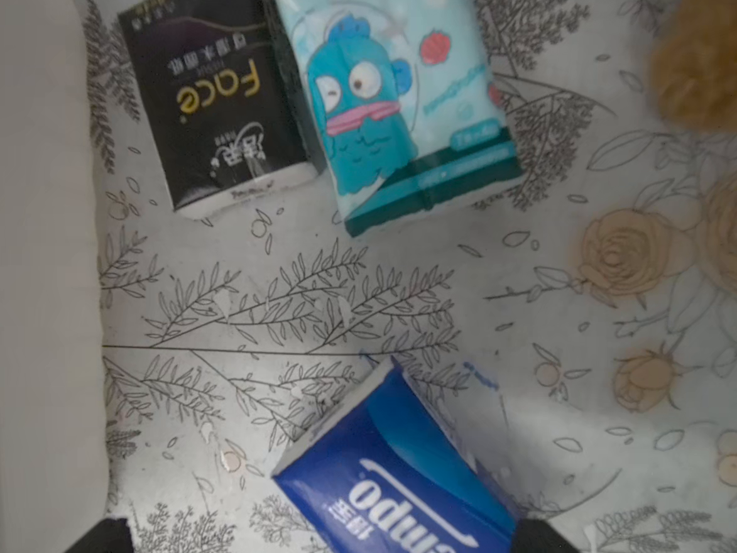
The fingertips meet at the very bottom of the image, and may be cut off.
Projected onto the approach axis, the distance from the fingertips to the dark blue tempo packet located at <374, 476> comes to 30 mm.
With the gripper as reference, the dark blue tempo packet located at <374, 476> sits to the right.
